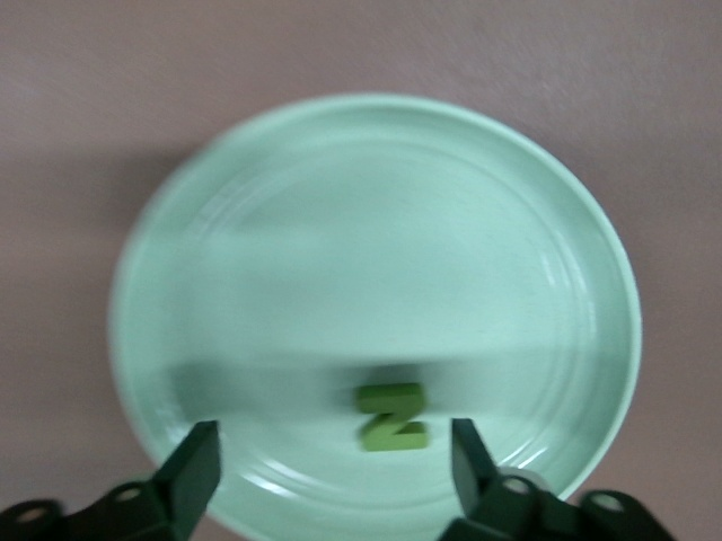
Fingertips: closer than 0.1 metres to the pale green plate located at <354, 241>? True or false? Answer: True
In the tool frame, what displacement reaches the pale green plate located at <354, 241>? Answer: 0.007 metres to the right; 0.070 metres up; 0.016 metres forward
